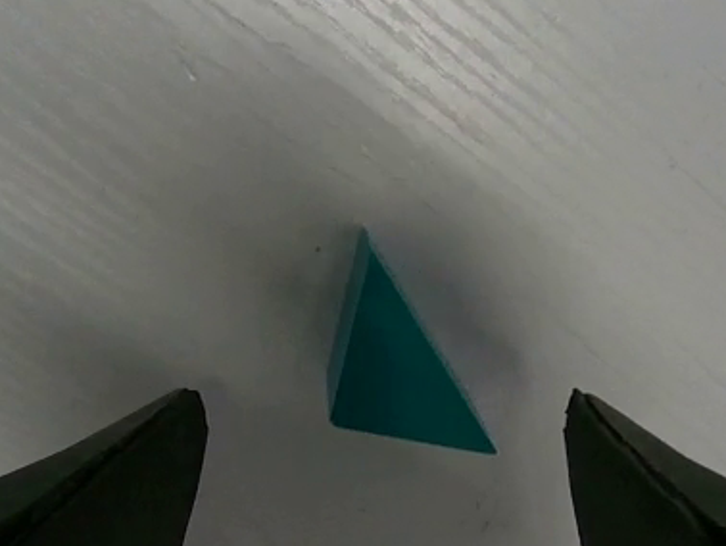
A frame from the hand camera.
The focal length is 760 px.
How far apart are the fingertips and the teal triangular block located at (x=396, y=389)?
Around 0.7cm to the teal triangular block located at (x=396, y=389).

